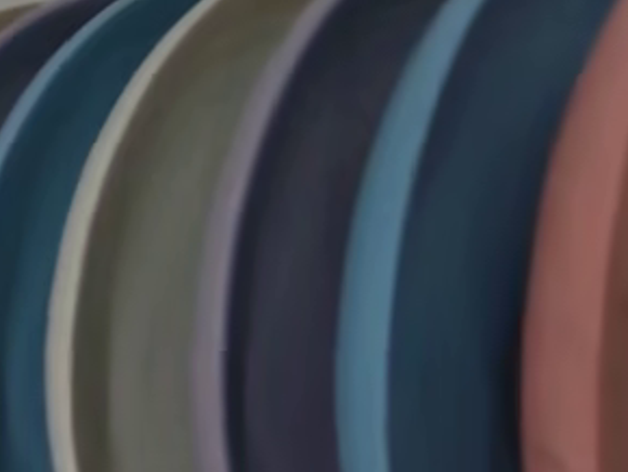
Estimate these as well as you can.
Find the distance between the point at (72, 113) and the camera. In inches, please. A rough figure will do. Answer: Approximately 11 in
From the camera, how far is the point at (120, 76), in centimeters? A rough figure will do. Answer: Approximately 29 cm
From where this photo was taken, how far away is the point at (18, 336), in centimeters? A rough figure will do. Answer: Approximately 28 cm
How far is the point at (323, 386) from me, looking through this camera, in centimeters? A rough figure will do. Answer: Approximately 24 cm
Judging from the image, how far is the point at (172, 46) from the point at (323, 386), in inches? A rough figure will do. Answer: Approximately 3 in
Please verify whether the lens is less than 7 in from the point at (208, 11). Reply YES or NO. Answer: NO
